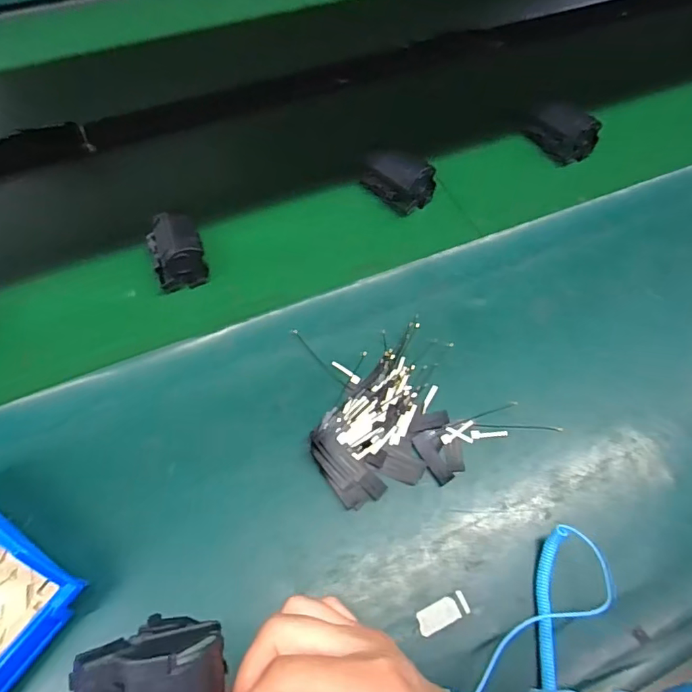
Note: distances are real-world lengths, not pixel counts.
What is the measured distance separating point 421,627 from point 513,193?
1.393 feet

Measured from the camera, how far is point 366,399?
408 mm

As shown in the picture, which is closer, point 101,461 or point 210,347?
point 101,461

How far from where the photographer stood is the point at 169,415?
391 mm

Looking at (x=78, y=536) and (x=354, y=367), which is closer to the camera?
(x=78, y=536)

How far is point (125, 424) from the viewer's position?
0.385 meters

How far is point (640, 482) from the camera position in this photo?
0.388 metres

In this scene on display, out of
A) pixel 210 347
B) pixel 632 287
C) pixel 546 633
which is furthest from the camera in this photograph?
pixel 632 287

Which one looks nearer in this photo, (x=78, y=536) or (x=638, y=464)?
(x=78, y=536)

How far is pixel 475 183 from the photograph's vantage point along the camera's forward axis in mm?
545

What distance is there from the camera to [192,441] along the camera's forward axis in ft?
1.276

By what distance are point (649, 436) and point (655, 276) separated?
162 millimetres

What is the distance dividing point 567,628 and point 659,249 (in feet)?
1.173

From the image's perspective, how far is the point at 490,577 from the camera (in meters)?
0.349

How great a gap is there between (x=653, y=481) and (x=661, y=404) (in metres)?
0.064

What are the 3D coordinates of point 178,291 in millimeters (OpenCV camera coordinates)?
(-158, -51, 470)

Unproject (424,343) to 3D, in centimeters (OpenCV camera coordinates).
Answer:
(6.9, -0.2, 43.9)

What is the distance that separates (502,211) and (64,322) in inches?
17.47

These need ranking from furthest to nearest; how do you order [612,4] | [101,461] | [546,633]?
1. [612,4]
2. [101,461]
3. [546,633]

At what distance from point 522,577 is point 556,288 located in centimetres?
24.9

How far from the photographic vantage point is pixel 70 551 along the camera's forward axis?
351mm

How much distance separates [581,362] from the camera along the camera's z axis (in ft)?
1.389

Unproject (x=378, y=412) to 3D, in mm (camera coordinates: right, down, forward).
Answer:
(26, 54, 403)
